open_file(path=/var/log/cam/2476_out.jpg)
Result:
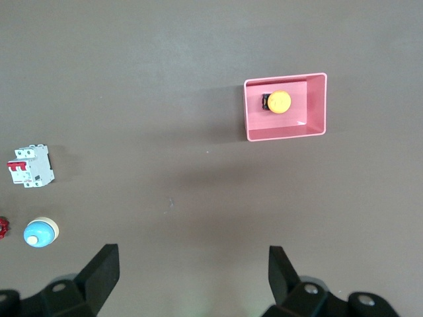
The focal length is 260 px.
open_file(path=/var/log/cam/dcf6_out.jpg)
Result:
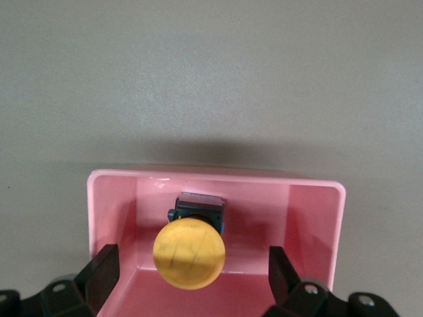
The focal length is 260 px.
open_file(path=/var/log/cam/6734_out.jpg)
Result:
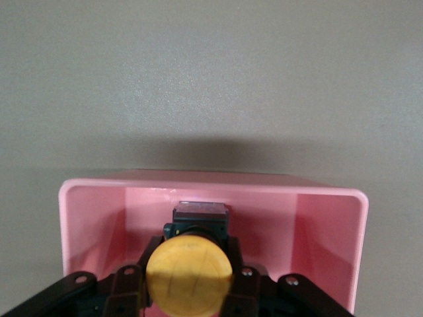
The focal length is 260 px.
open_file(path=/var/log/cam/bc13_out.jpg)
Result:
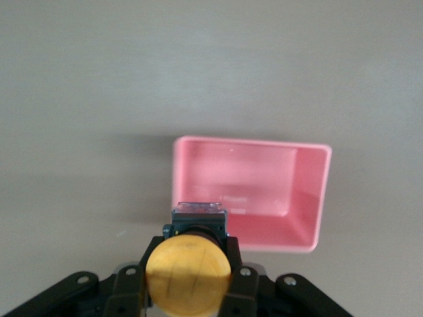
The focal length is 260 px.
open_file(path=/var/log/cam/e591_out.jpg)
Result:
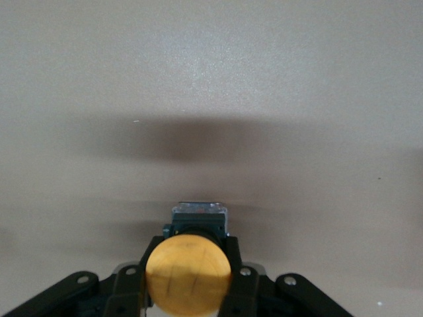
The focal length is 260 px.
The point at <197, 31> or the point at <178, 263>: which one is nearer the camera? point at <178, 263>
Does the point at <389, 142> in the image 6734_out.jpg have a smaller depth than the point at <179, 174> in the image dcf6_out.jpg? No.
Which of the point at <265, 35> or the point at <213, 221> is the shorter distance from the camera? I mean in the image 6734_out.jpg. point at <213, 221>
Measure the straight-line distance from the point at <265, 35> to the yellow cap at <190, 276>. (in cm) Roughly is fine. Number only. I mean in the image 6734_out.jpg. 16
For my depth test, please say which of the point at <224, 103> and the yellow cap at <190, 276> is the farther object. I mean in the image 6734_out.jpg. point at <224, 103>
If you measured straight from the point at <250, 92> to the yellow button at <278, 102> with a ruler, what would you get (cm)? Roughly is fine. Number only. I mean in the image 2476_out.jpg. 9
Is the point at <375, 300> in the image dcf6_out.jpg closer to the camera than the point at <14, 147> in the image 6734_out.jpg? Yes.
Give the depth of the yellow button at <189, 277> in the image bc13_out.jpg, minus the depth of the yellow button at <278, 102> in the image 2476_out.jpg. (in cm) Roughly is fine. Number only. -32
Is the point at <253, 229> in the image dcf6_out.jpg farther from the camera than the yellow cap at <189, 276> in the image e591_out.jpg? Yes.
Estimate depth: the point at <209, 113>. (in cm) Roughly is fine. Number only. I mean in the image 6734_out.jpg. 18
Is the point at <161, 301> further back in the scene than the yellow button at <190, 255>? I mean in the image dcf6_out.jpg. Yes.
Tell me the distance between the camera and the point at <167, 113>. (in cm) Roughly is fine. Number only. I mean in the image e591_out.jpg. 17
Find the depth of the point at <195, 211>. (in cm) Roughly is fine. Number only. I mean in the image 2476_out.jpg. 57
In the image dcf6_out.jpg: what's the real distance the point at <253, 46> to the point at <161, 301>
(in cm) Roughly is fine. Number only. 21
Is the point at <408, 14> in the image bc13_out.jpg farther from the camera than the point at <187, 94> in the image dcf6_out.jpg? Yes.
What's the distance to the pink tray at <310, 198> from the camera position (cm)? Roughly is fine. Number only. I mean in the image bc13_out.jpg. 27
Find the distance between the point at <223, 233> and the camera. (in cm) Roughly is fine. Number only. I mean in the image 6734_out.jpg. 15
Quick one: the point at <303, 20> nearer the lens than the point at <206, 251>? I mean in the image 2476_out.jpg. Yes.
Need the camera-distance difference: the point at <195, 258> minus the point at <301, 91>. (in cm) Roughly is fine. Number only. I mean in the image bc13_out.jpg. -18
